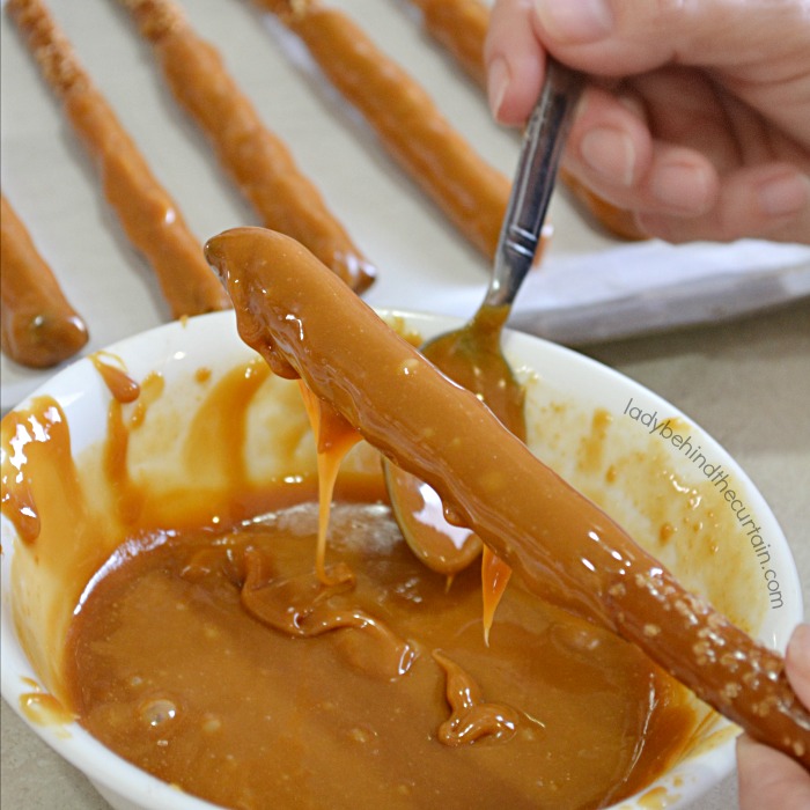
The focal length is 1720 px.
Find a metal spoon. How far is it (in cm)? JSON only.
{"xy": [486, 328], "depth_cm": 35.4}
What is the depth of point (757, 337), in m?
0.44
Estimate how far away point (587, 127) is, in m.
0.41
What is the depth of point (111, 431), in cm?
33.6
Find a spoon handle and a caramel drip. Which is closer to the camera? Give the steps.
Spoon handle: pixel (532, 181), depth ≈ 36.6 cm
Caramel drip: pixel (329, 464), depth ≈ 31.6 cm
Depths: 31.6 < 36.6
Answer: caramel drip
